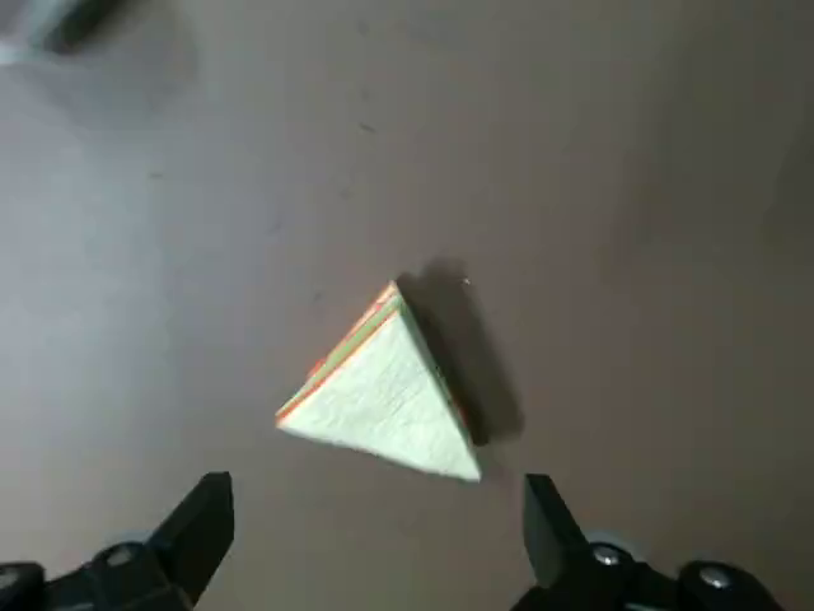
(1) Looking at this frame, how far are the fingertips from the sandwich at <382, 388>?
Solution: Approx. 15.2 cm
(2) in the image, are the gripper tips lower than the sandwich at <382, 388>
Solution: Yes
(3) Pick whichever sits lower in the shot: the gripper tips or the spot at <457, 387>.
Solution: The gripper tips
